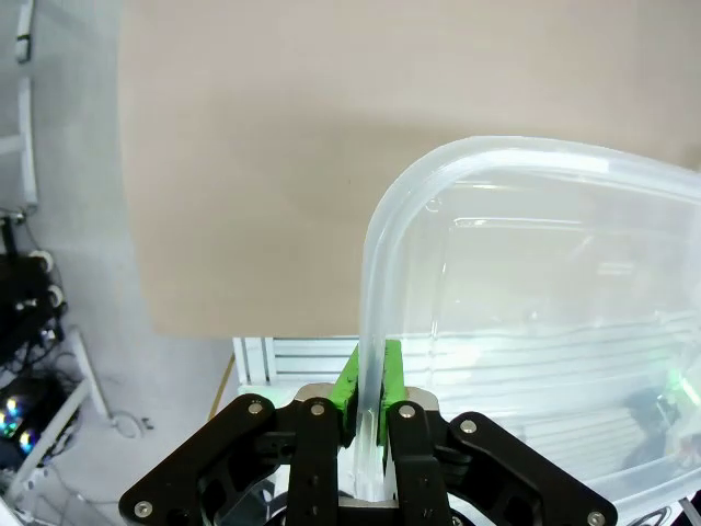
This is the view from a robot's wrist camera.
distance between the surface at x=128, y=95 and the surface at x=136, y=285: 118.9 centimetres.
camera range to the surface at x=128, y=95: 29.7 centimetres.
the surface at x=49, y=442 depth (from camera): 109.8 centimetres.
distance camera to the surface at x=521, y=221: 19.4 centimetres.
